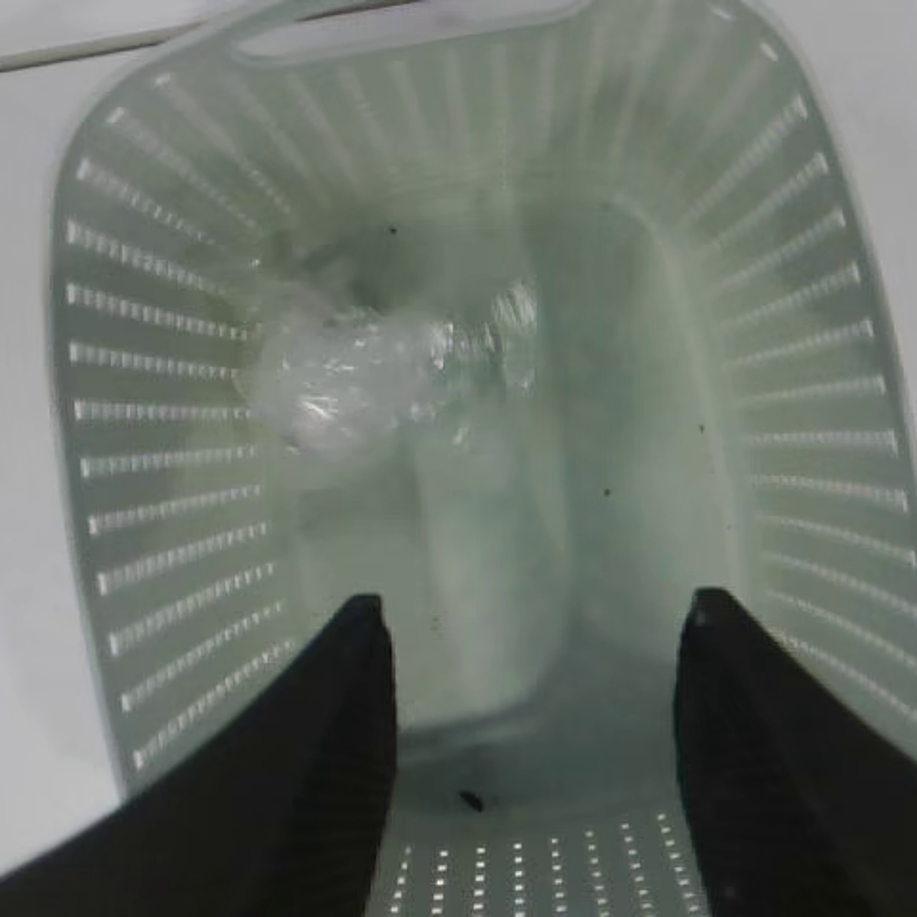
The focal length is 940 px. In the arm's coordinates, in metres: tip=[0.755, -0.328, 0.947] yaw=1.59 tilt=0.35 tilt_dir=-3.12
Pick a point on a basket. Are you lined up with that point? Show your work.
Basket: at (824, 363)
Spot straight below the gripper: (522, 475)
Error right in the image ≈ 0.069 m
Error up in the image ≈ 0.032 m
Image right, in the arm's axes = (cos(yaw), sin(yaw)) = (cos(1.59), sin(1.59)) = (-0.019, 1.000)
Image up, in the arm's axes = (-sin(yaw), cos(yaw)) = (-1.000, -0.019)
Move = error right · image right + error up · image up = 0.069 · (-0.019, 1.000) + 0.032 · (-1.000, -0.019) = (-0.033, 0.068) m
New position = tip + move = (0.755, -0.328) + (-0.033, 0.068) = (0.722, -0.260) m
Distance to move = √((-0.033)² + 0.068²) = 0.076 m
Lined up (within 0.02 m)? 0.076 ≥ 0.02, so no
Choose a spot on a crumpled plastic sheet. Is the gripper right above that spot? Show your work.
Crumpled plastic sheet: at (375, 373)
Spot straight below the gripper: (522, 475)
Error right in the image ≈ -0.040 m
Error up in the image ≈ 0.030 m
Image right, in the arm's axes = (cos(yaw), sin(yaw)) = (cos(1.59), sin(1.59)) = (-0.019, 1.000)
Image up, in the arm's axes = (-sin(yaw), cos(yaw)) = (-1.000, -0.019)
Move = error right · image right + error up · image up = -0.040 · (-0.019, 1.000) + 0.030 · (-1.000, -0.019) = (-0.029, -0.041) m
New position = tip + move = (0.755, -0.328) + (-0.029, -0.041) = (0.726, -0.369) m
Distance to move = √((-0.029)² + (-0.041)²) = 0.050 m
Lined up (within 0.02 m)? 0.050 ≥ 0.02, so no
